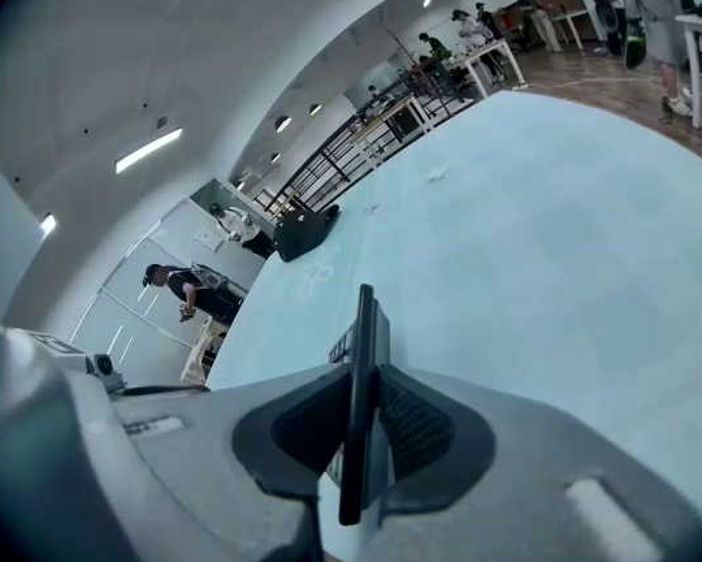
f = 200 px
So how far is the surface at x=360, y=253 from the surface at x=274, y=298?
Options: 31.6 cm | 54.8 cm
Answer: 31.6 cm
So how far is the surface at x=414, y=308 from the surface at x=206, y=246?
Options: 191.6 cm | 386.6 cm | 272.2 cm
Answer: 386.6 cm
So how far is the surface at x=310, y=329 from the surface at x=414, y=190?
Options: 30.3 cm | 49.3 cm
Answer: 30.3 cm
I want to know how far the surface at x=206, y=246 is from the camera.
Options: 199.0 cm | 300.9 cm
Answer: 300.9 cm
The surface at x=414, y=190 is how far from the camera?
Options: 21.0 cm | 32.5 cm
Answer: 32.5 cm
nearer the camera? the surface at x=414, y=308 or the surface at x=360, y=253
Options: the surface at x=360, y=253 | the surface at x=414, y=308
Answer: the surface at x=414, y=308
